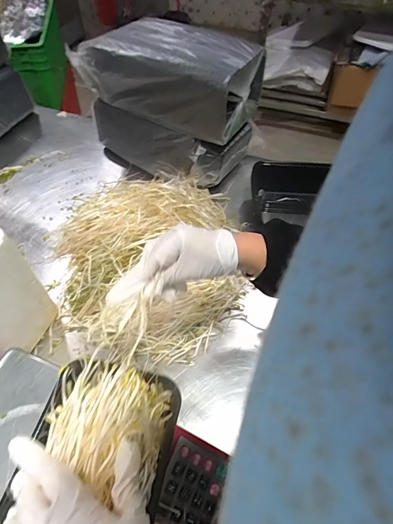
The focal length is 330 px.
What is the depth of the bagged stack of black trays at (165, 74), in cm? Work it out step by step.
Opposite edges: (65, 48), (255, 111)
Physical span ≈ 39.6 cm
Span in pixels = √((255 − 65)² + (111 − 48)²) = 200 px
Depth = focal length × physical span / span in pixels = 330 × 39.6 / 200 = 65.3 cm
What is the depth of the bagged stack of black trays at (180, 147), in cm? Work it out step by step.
Opposite edges: (93, 114), (251, 140)
Physical span ≈ 36.1 cm
Span in pixels = √((251 − 93)² + (140 − 114)²) = 160 px
Depth = focal length × physical span / span in pixels = 330 × 36.1 / 160 = 74.5 cm
